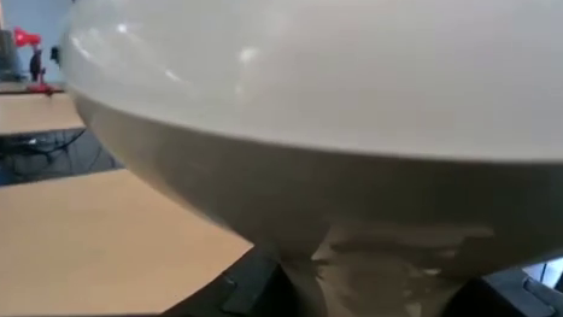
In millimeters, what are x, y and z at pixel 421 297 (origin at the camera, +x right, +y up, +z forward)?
(24, -24, 64)

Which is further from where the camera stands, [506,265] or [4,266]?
[4,266]

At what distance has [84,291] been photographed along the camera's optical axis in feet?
2.125

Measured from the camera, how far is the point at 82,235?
0.818m

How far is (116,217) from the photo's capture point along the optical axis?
89.5 centimetres

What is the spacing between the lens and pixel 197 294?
0.222 ft

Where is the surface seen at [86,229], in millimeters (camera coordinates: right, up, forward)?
(-398, -147, 840)

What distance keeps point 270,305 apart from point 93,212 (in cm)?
94.7

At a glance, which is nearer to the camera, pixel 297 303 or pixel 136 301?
pixel 297 303

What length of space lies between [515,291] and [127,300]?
65.8 centimetres

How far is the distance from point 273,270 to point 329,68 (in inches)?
1.77

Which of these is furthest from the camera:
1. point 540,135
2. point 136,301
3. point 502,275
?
point 136,301

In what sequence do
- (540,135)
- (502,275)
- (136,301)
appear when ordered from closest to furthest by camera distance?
1. (540,135)
2. (502,275)
3. (136,301)

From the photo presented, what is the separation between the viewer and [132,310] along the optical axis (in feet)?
1.974

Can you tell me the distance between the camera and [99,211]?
921 millimetres

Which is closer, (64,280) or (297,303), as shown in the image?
(297,303)

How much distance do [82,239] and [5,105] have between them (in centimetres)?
172.3

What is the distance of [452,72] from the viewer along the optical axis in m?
0.044

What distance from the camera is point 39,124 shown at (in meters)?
1.821

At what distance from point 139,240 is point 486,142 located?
831mm

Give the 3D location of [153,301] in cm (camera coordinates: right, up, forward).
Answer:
(-19.7, -22.4, 61.9)

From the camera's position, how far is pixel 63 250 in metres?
0.763
